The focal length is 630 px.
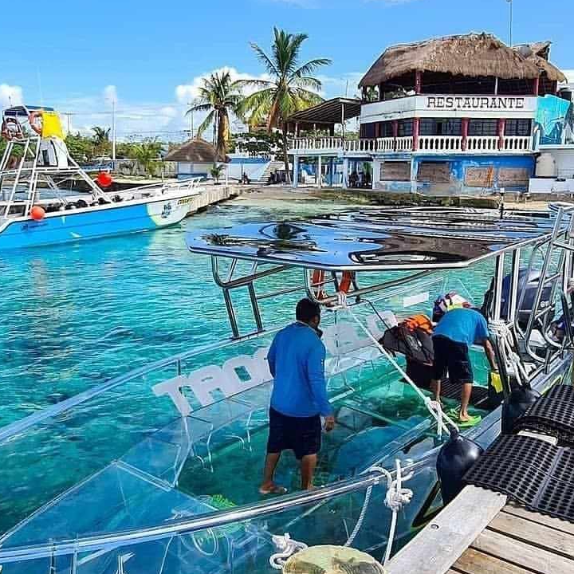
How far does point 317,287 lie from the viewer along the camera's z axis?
6.95 m

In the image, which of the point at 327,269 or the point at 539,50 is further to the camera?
the point at 539,50

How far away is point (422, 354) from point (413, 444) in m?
1.41

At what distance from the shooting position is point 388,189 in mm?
38865

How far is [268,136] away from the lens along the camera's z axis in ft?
187

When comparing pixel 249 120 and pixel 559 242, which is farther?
pixel 249 120

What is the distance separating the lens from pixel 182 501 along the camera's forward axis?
16.3 ft

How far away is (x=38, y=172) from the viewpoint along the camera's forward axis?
23367 mm

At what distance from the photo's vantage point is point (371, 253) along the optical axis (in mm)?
4694

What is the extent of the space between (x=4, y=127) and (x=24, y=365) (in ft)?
49.2

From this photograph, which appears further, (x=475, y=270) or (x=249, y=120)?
(x=249, y=120)

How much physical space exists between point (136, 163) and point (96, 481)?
64.3 metres

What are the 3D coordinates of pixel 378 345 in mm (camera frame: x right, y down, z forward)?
(675, 435, 4761)

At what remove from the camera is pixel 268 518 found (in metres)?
3.80

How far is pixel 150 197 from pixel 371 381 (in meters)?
20.8

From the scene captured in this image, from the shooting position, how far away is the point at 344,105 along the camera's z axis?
4447cm

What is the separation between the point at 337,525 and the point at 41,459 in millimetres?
3046

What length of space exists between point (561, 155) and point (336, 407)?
34.5 meters

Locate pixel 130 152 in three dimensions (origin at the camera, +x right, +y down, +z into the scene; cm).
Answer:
(-1968, -1686, 7862)

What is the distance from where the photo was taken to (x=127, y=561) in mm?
3558

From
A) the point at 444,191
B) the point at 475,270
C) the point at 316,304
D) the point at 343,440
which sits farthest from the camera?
the point at 444,191

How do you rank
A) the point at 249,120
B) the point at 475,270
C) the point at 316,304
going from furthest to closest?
the point at 249,120, the point at 475,270, the point at 316,304

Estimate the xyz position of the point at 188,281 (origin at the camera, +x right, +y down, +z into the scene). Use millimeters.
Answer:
(-2681, -144, 17102)
